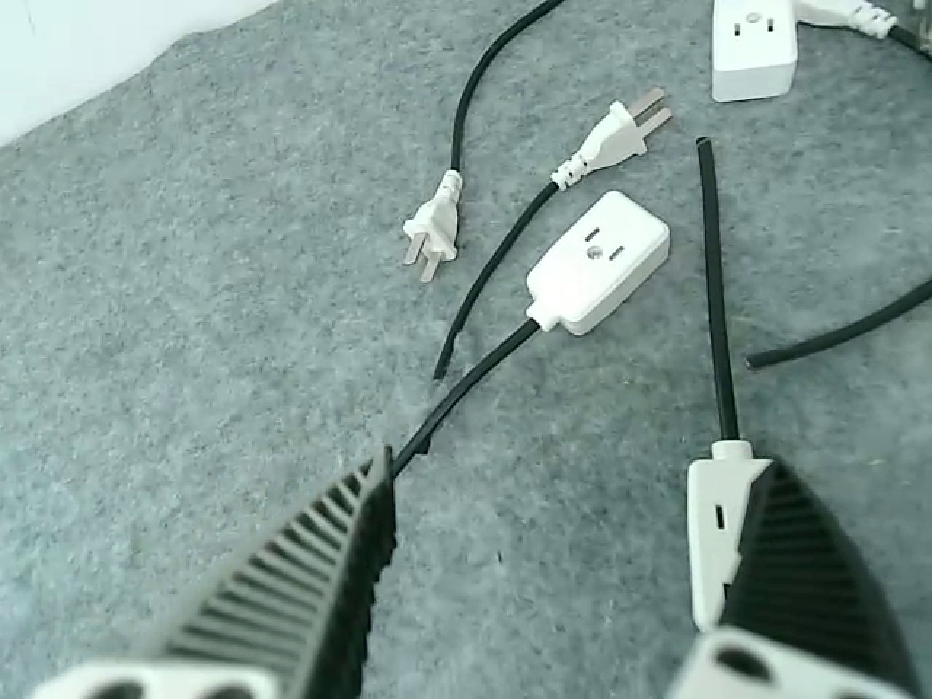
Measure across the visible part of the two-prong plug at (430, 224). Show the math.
Actual size ≈ 2.3 cm
Edge pixels: (405, 223), (457, 227)
Apparent size = √((457 - 405)² + (227 - 223)²) = 52 px
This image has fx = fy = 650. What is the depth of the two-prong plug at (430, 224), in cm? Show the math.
Distance = focal length · actual size / apparent size = 650 · 2.3 / 52 = 28.7 cm
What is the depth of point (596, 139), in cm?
26.8
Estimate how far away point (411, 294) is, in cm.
28.3
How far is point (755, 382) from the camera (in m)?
0.229
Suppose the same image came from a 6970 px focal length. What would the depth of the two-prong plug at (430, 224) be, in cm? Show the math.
Distance = focal length · actual size / apparent size = 6970 · 2.3 / 52 = 308.3 cm
